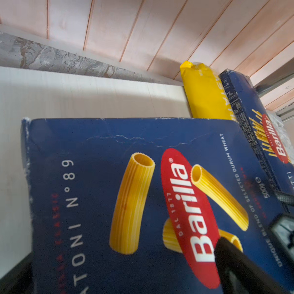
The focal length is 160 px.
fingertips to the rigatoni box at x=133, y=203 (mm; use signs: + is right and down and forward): (+0, -19, +12)
